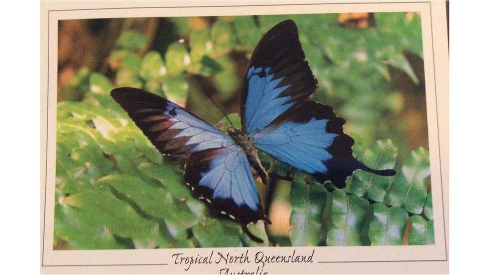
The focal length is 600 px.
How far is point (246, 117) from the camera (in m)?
0.211
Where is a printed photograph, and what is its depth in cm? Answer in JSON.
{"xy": [243, 132], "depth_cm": 21.2}
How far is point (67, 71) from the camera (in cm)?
22.5
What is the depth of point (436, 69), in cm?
22.4
